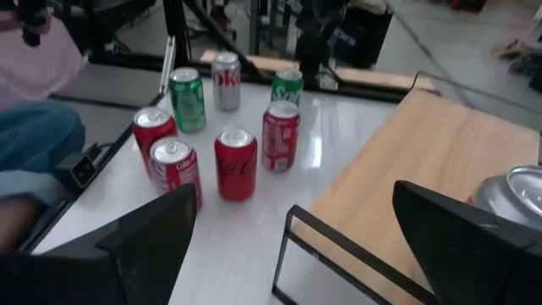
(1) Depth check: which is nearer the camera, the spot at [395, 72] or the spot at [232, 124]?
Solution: The spot at [232, 124].
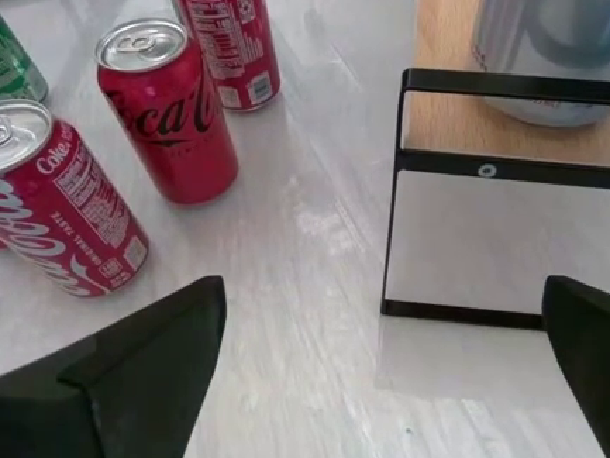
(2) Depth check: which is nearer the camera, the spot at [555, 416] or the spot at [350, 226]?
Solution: The spot at [555, 416].
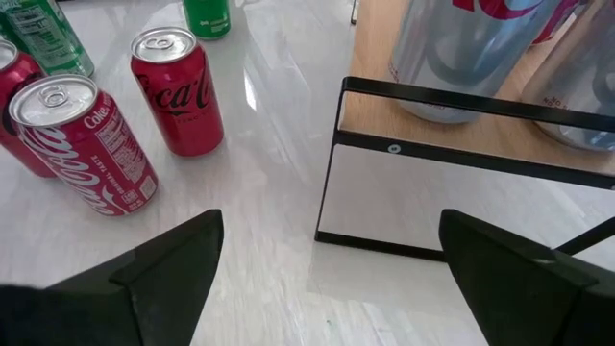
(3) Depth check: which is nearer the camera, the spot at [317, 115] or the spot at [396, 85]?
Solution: The spot at [396, 85].
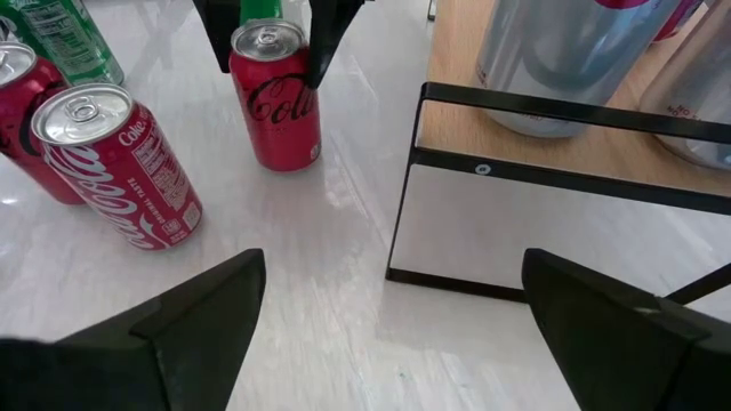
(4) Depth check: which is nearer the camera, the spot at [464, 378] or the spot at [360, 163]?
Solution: The spot at [464, 378].
